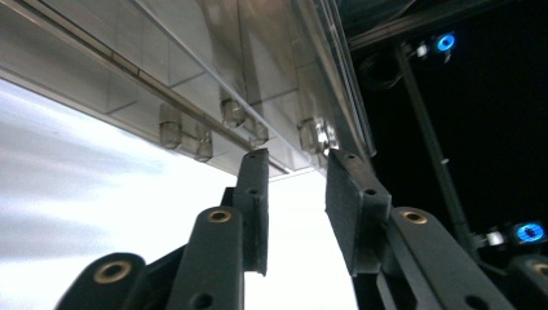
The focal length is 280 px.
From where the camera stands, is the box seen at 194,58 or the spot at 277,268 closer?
box seen at 194,58
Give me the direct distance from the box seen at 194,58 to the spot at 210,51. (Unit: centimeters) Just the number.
0.5
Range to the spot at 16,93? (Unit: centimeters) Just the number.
10.0
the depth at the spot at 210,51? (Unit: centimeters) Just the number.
7.7
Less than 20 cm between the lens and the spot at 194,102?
yes
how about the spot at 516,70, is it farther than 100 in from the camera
no
